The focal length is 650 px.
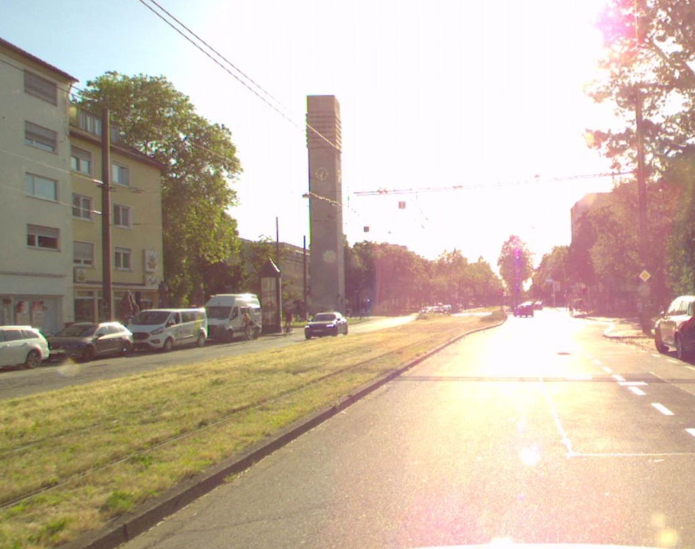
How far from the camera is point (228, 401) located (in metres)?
10.1

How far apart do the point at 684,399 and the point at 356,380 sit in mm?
5957

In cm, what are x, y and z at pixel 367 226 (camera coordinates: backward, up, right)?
(-3455, 242, 136)

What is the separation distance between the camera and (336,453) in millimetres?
6756

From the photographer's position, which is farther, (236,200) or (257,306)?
(236,200)

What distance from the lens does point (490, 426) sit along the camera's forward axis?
7.72 metres

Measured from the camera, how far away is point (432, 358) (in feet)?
61.8

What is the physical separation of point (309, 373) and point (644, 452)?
882 cm

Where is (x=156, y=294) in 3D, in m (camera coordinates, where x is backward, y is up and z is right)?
(-52.91, -1.56, -13.08)

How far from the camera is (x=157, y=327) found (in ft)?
109

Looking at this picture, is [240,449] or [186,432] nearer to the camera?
[240,449]

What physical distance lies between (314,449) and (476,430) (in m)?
1.84

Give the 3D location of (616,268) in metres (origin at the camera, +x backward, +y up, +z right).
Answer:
(-50.62, 0.52, 22.52)

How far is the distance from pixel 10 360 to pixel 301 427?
19.4m

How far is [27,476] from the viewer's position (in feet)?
20.0

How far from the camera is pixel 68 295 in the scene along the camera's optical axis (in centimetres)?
4284

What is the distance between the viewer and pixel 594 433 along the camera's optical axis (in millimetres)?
6862

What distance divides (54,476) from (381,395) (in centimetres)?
581

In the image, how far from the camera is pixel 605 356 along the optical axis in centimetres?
1727

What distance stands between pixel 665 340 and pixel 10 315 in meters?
33.5

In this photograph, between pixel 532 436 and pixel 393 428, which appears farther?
pixel 393 428

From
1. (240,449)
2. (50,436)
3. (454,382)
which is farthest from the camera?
(454,382)

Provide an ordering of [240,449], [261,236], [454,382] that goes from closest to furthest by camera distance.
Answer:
[240,449] < [454,382] < [261,236]
